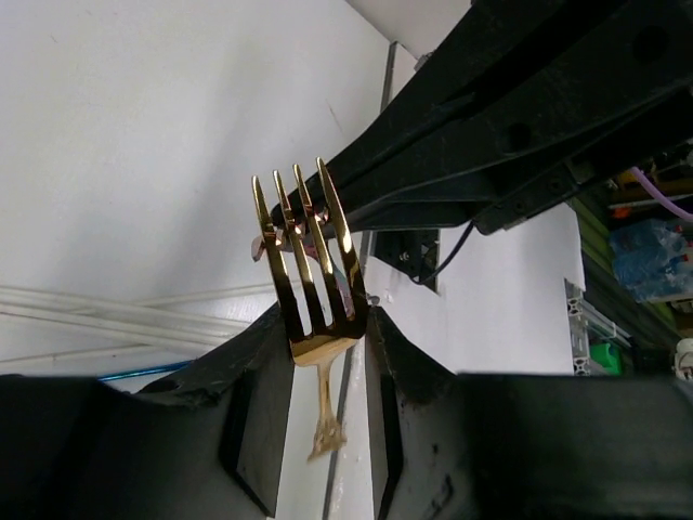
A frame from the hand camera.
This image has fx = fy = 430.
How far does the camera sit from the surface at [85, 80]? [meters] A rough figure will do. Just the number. 0.35
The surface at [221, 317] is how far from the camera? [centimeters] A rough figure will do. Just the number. 37
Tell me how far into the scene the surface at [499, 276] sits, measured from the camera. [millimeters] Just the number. 685
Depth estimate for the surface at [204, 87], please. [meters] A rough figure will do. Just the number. 0.43
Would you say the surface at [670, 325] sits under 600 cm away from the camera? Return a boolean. true
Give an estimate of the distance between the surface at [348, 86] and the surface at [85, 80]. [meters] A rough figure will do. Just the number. 0.33
